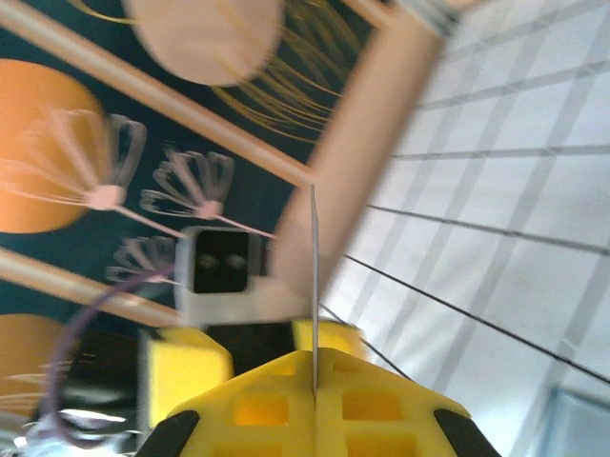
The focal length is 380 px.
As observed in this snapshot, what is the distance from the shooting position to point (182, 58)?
0.630m

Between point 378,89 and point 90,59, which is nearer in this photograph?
point 90,59

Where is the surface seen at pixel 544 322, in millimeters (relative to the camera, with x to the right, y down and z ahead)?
(217, 81, 338)

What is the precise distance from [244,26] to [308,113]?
18.6cm

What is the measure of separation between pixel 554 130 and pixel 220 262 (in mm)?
398

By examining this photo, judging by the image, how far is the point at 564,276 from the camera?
34.0 centimetres

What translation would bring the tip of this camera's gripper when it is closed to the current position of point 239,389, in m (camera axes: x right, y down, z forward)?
(-0.014, -0.004, -0.022)

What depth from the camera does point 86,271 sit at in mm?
627

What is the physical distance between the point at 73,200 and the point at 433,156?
1.900 feet

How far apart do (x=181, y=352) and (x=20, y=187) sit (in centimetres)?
59.5

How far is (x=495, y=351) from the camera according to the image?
36.7cm

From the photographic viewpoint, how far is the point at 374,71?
2.434 ft

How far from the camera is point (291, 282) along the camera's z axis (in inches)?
29.72

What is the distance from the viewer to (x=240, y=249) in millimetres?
238

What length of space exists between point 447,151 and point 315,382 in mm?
553

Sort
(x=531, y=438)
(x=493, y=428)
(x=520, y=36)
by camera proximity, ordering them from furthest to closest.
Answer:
1. (x=520, y=36)
2. (x=493, y=428)
3. (x=531, y=438)

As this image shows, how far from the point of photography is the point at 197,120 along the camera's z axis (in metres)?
0.652

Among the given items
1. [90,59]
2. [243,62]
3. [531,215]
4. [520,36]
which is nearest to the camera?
[531,215]

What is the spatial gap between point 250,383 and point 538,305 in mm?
361

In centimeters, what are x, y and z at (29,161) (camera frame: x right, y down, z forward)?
(-42.7, -11.0, 57.7)

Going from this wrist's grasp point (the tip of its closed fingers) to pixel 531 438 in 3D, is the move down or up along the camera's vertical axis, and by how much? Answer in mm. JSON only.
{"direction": "down", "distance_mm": 136}

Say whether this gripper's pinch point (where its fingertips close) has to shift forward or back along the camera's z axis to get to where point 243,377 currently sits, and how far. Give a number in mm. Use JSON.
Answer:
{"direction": "back", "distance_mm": 17}

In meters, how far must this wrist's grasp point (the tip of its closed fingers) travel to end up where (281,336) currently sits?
0.127

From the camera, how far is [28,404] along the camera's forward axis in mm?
617

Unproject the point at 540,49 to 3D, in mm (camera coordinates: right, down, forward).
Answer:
(307, -237, 484)

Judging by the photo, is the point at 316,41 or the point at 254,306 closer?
the point at 254,306

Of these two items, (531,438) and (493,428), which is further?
(493,428)
